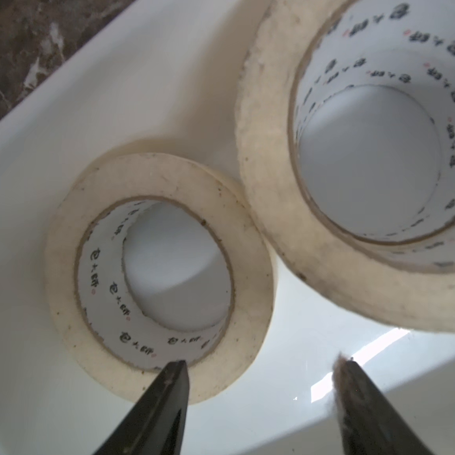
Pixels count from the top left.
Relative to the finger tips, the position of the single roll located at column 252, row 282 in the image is higher.
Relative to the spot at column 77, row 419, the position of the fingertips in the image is higher.
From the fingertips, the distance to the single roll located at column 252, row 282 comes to 0.04 meters.
